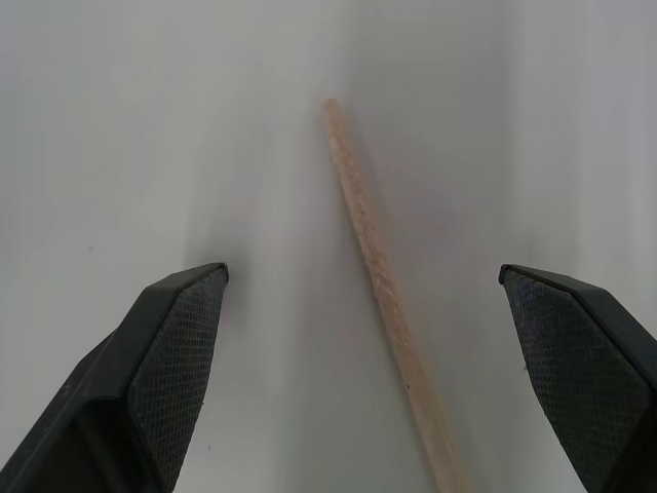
- Do you think the spot at (553, 330) or the stick @ (380, 277) is closer to the camera?
= spot at (553, 330)
